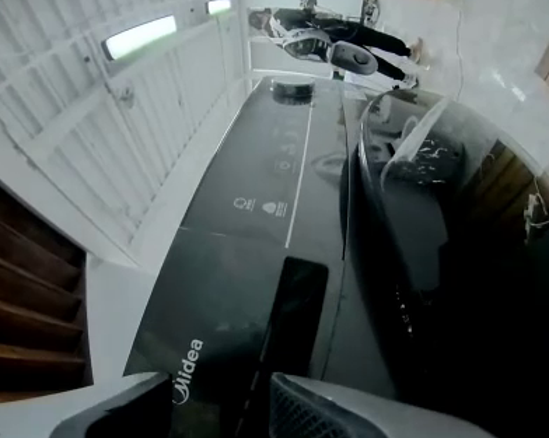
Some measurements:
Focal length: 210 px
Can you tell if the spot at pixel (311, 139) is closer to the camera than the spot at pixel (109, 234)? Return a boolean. True
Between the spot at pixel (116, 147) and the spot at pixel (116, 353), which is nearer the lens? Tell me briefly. Should be the spot at pixel (116, 353).
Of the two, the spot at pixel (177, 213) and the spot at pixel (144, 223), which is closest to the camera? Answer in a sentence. Pretty sure it's the spot at pixel (144, 223).
